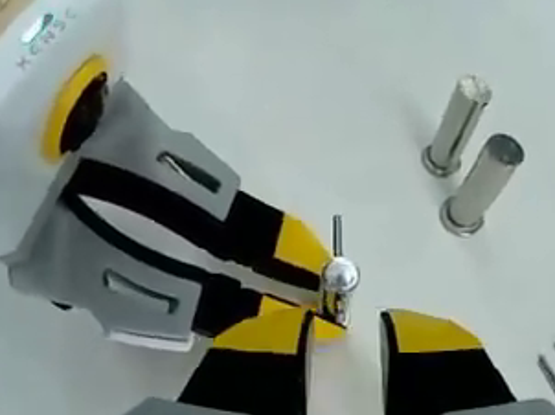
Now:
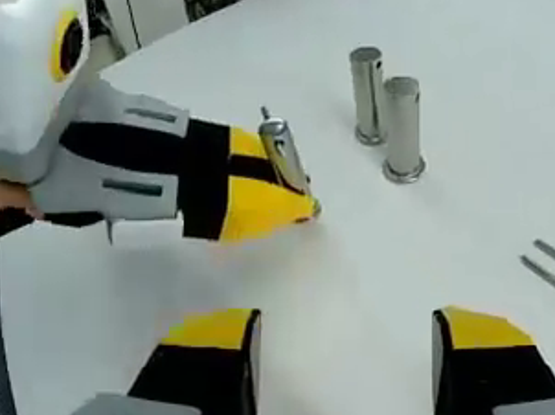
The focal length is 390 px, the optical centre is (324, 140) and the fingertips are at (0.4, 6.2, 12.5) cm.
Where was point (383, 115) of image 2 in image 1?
[465, 156]
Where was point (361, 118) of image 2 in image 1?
[437, 143]
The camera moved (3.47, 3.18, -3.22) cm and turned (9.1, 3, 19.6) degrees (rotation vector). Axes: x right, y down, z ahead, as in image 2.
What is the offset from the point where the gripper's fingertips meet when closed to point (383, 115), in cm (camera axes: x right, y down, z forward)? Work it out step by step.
In image 1: (465, 156)
Lens distortion: small
Without the rotation = (465, 156) rotated by (-9.1, -3, -19.6) degrees = (452, 172)
Parallax in x = 452 - 383 = 69 px
Pixels from centre = 452 - 324 = 128 px
Depth = (focal length × move right - pixels from centre × move ahead) / parallax = (390 × 3.47 - 128 × (-3.22)) / 69 = (1353.3 - (-412.16)) / 69 = 1765.46 / 69 = 25.6 cm
Right of the camera = (x - centre x) × depth / focal length = (383 - 324) × 25.6 / 390 = 3.9 cm
Down from the camera = (y - centre y) × depth / focal length = (115 - 140) × 25.6 / 390 = -1.6 cm
From the fingertips = (right, down, depth) - fingertips = (3.9, -1.6, 25.6) - (0.4, 6.2, 12.5) = (3.5, -7.8, 13.1) cm
Between the fingers? no
